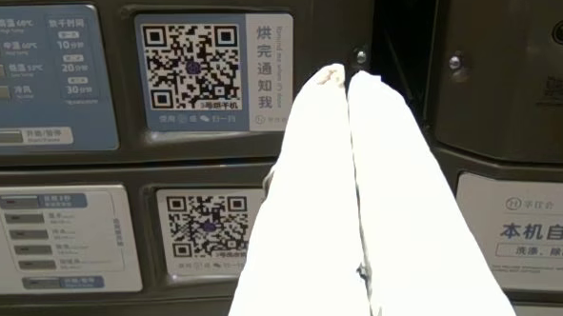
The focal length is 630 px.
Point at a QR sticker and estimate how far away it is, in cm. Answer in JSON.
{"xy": [193, 51], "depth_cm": 40.8}
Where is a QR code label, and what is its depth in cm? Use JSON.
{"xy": [206, 215], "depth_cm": 47.7}
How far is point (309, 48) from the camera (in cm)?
41.1
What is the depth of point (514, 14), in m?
0.39
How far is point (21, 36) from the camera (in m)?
0.39
